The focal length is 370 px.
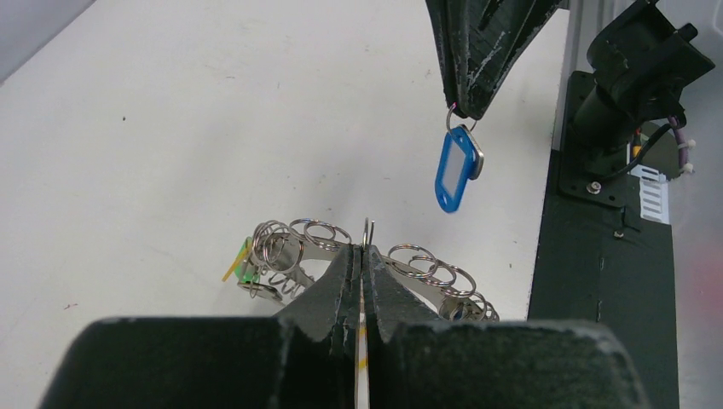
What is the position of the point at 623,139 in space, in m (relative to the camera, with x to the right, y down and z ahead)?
(0.276, -0.073, 0.392)

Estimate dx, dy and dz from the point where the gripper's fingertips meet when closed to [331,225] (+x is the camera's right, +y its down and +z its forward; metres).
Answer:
(-0.033, -0.001, 0.217)

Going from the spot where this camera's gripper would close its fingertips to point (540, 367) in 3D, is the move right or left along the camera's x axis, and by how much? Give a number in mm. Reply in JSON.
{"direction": "right", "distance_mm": 16}

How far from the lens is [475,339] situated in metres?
0.033

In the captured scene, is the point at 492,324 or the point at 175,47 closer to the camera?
the point at 492,324

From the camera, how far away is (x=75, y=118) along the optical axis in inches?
17.70

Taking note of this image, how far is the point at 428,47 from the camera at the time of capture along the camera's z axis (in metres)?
0.506

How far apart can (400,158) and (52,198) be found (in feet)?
1.267

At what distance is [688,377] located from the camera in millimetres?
315

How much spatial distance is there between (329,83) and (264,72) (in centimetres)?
8.9

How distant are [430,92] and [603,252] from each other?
0.266 meters

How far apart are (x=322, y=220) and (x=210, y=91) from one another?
0.238 m

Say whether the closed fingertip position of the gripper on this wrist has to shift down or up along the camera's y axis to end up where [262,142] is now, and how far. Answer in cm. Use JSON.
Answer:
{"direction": "up", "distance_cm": 9.5}

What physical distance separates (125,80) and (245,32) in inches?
6.69

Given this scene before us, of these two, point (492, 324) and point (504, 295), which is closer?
point (492, 324)

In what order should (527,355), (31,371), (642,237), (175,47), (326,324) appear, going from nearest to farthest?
(527,355) < (326,324) < (31,371) < (642,237) < (175,47)

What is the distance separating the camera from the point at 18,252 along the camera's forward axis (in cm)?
37.3

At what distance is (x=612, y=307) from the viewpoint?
0.343 meters

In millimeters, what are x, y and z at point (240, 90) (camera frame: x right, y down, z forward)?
(-161, -149, 469)

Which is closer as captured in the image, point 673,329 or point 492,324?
point 492,324

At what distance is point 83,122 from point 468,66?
0.491 metres

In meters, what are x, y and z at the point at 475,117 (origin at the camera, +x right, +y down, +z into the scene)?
(0.047, -0.039, 0.160)

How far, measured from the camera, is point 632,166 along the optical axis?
1.248 feet

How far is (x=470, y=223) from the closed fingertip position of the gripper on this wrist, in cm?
25.7

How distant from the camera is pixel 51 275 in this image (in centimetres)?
36.1

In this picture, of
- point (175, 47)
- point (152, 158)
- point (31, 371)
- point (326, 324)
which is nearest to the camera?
point (326, 324)

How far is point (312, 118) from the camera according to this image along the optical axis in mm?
450
